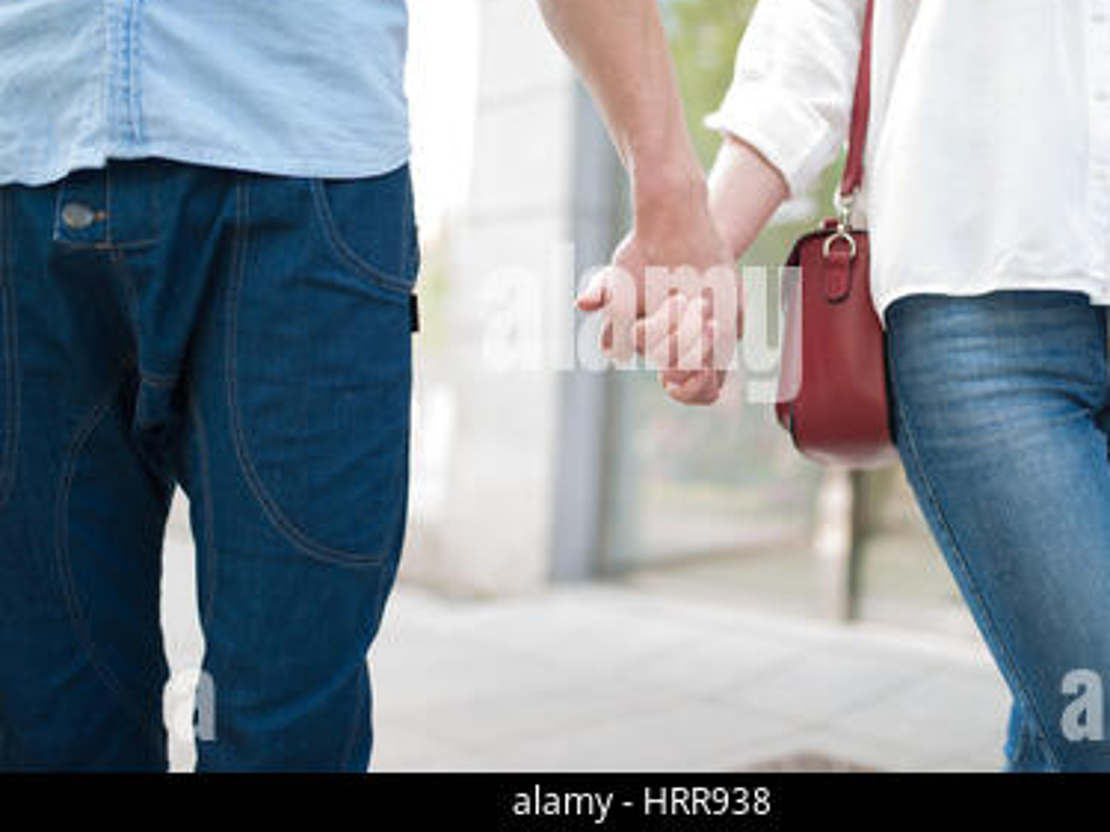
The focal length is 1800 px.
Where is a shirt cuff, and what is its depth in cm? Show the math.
Pixel: (779, 131)
Opposite edges: (726, 93), (827, 164)
Span in pixels = √((827 − 726)² + (164 − 93)²) = 123 px
Real span ≈ 12.0 cm
Depth = focal length × real span / span in pixels = 1800 × 12.0 / 123 = 175.6 cm
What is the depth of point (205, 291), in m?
1.440
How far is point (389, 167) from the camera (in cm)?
147.8
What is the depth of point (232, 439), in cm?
144.0
